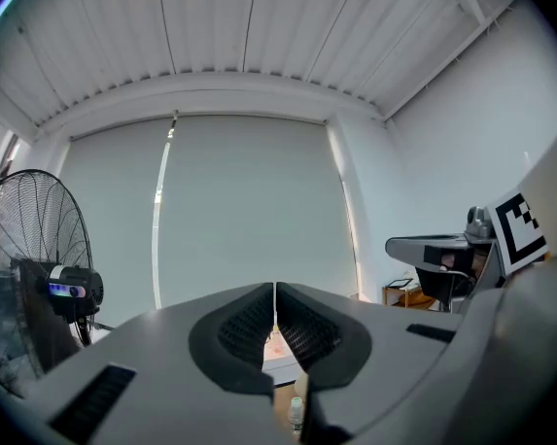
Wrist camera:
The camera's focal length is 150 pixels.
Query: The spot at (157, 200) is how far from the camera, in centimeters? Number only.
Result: 106.6
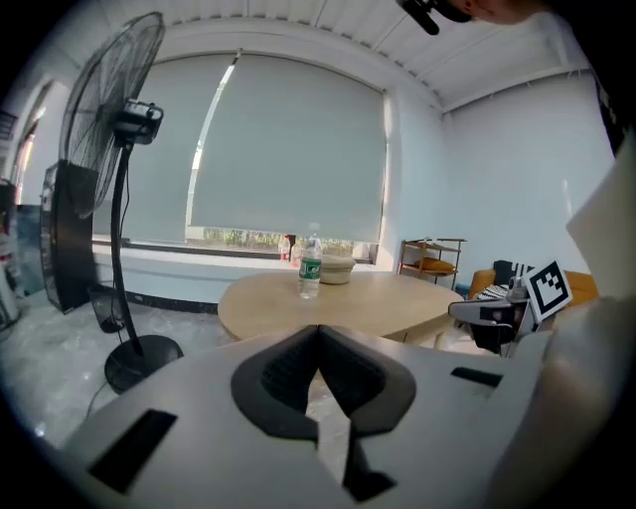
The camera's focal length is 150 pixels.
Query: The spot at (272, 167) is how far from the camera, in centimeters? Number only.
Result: 117.1
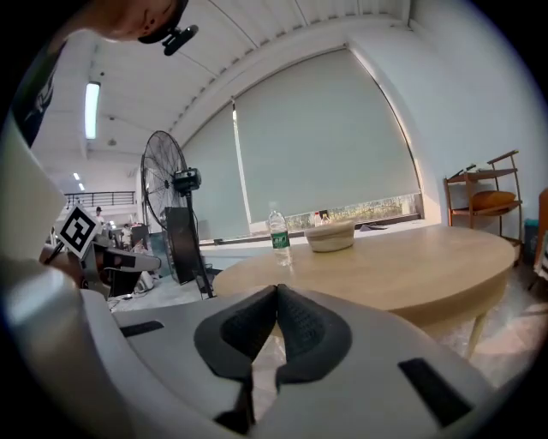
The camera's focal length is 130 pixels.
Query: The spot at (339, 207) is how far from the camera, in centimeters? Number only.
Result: 115.0
